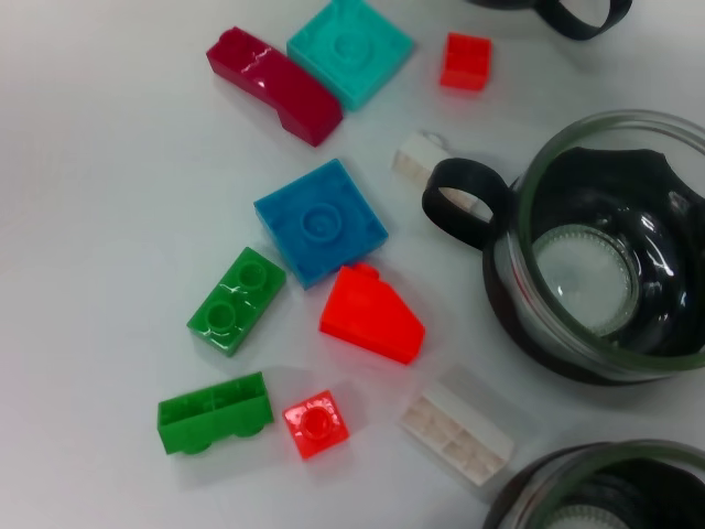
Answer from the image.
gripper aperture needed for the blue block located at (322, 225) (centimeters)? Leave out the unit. 3
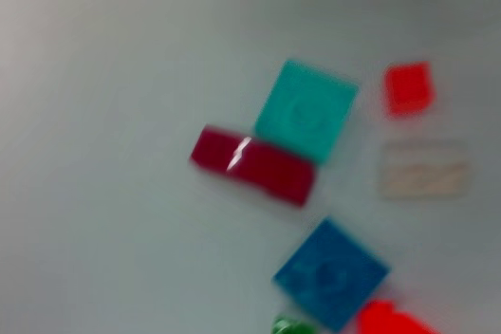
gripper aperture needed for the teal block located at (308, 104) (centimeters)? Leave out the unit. 3
